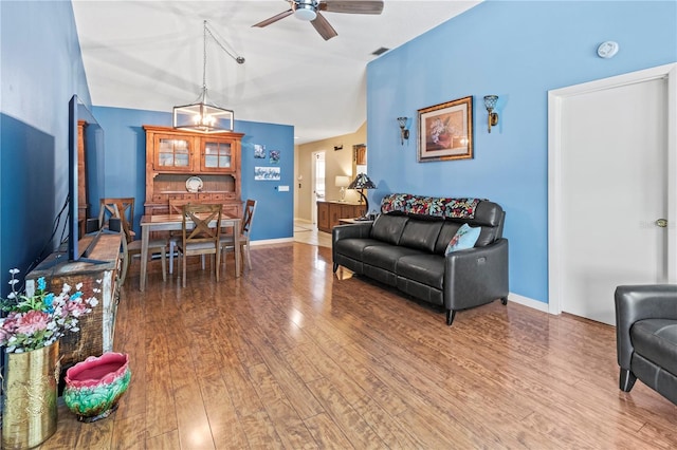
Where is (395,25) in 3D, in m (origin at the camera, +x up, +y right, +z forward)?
(2.30, 0.65, 4.02)

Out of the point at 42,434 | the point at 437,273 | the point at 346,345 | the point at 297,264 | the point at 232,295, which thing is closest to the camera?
the point at 42,434

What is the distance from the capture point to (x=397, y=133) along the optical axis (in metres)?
4.80

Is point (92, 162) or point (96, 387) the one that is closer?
point (96, 387)

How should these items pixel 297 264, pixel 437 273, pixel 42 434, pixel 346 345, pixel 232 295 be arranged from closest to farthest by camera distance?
pixel 42 434 → pixel 346 345 → pixel 437 273 → pixel 232 295 → pixel 297 264

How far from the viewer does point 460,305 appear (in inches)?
112

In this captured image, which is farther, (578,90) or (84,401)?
(578,90)

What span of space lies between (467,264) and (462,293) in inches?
9.3

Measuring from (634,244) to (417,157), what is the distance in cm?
241

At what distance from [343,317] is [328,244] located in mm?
3941

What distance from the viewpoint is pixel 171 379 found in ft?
6.70

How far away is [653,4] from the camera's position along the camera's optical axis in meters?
2.43

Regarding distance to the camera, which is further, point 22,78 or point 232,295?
point 232,295

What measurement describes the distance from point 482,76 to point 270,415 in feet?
11.9

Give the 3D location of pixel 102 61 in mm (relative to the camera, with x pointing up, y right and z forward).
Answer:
(2112, -3056, 4492)

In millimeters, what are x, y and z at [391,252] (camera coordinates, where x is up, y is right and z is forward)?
(-288, 549, 3572)

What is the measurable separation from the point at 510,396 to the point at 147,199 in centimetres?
587

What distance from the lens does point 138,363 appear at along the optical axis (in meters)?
2.22

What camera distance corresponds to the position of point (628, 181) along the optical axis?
8.71ft

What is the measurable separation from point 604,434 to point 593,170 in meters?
2.09

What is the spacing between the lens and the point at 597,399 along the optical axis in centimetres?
183

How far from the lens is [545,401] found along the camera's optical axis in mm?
1817

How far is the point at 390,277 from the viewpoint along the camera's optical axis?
11.4 ft
